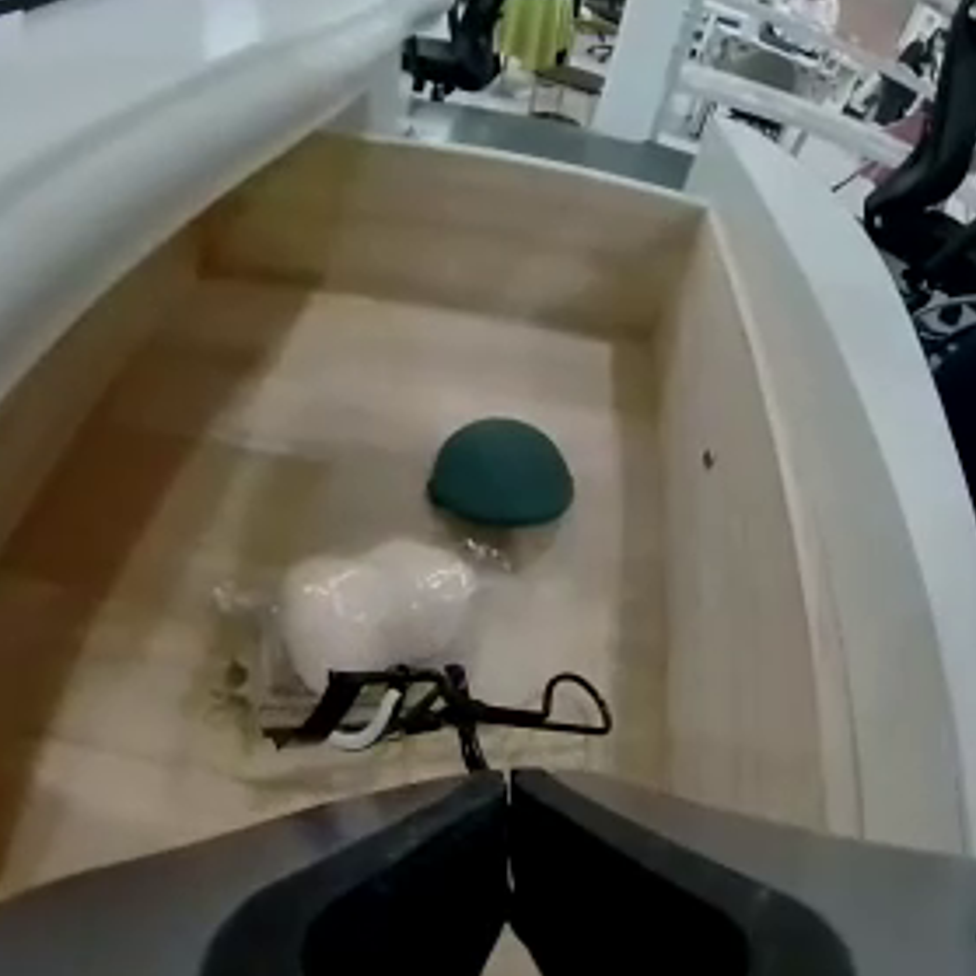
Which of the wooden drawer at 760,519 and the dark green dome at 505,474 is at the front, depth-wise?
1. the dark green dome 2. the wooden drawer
2

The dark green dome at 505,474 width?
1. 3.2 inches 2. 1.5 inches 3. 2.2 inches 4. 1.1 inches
3

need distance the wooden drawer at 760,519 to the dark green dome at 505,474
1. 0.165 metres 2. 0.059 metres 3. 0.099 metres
3

